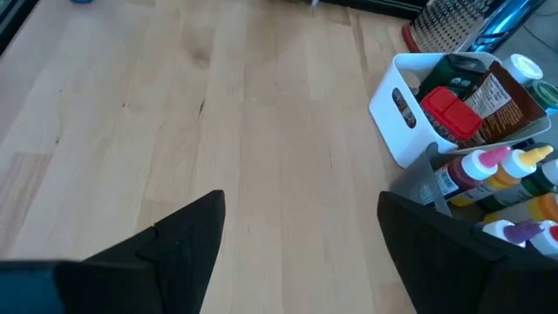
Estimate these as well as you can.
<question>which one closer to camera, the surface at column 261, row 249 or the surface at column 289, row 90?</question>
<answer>Pretty sure it's the surface at column 261, row 249.</answer>
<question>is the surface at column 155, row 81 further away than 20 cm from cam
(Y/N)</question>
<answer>Y</answer>
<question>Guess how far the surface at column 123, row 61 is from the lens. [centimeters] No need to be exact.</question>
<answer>Depth: 36 cm.</answer>
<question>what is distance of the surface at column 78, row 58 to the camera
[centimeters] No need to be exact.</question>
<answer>Looks like 35 cm.</answer>
